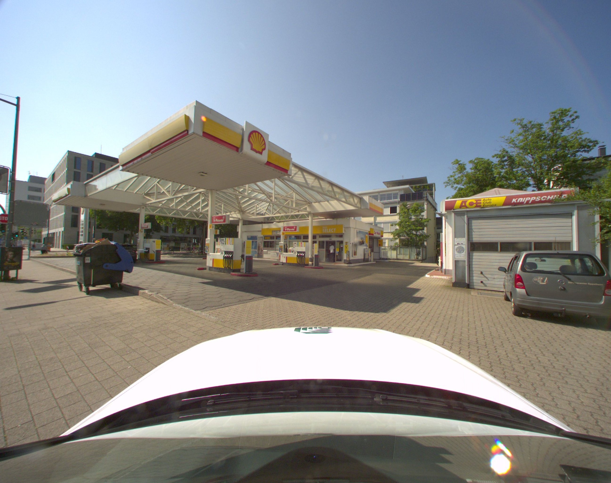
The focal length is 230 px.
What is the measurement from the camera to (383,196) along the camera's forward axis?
142 feet

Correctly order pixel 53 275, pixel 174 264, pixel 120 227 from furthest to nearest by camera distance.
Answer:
pixel 120 227 > pixel 174 264 > pixel 53 275

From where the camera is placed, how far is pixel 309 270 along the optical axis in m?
15.5

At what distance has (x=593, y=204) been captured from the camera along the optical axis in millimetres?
6994

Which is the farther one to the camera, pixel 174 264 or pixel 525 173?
pixel 525 173

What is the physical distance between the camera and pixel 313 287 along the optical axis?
8.74 m

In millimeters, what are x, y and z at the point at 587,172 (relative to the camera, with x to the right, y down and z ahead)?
(34312, -8211, 28220)

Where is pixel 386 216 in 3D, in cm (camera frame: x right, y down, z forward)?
(1280, -388, 3800)

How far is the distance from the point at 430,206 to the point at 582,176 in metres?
16.0

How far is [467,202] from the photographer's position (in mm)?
12660

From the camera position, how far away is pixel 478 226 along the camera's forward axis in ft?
31.7

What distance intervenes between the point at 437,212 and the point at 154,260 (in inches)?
818

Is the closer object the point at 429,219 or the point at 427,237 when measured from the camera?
the point at 427,237

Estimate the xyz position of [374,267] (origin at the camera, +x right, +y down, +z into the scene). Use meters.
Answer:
(5.23, 2.20, 18.48)

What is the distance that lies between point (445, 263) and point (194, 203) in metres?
26.9

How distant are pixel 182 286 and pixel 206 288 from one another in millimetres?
1117

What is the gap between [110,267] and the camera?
6.96 metres

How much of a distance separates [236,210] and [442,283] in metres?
24.7

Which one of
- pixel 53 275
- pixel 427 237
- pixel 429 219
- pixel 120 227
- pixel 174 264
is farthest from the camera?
pixel 120 227

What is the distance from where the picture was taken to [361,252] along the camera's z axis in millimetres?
24491

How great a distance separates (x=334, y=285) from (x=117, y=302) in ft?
22.5

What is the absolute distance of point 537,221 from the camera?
28.4 feet

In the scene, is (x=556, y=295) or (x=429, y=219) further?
(x=429, y=219)
